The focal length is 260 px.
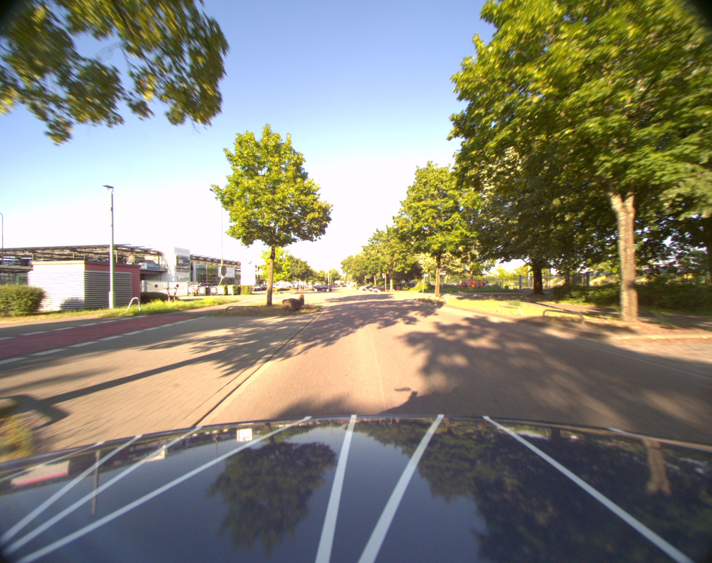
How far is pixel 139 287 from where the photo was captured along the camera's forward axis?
61.0 feet

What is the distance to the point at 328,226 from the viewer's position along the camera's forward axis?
51.4 ft

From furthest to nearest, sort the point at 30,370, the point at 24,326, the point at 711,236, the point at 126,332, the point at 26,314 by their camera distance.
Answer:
the point at 26,314 > the point at 711,236 > the point at 24,326 > the point at 126,332 > the point at 30,370

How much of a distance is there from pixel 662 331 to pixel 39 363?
49.9 ft

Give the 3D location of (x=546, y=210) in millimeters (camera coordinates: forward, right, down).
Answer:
(14390, 10544, -3901)

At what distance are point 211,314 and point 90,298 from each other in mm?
9615

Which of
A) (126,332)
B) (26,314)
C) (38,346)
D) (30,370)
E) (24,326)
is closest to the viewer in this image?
(30,370)

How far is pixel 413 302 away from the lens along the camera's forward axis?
22.4m

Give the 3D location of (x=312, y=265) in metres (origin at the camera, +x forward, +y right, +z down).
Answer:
(77.58, -13.16, -4.88)

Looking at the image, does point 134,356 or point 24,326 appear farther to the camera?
point 24,326

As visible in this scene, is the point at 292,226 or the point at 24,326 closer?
the point at 24,326

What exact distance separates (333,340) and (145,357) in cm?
451

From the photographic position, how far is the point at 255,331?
887cm

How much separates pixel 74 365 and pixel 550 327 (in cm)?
1236

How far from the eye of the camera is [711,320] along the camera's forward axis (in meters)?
9.17

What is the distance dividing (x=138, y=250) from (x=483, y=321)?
58.5 m

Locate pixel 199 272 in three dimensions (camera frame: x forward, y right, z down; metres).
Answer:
(59.06, -36.11, -1.99)

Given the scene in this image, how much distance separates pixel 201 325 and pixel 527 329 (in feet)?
39.4

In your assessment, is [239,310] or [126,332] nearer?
[126,332]

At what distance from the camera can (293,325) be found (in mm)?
10479

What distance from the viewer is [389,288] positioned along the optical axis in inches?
1956

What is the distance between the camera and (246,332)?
8739mm

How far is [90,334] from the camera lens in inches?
315
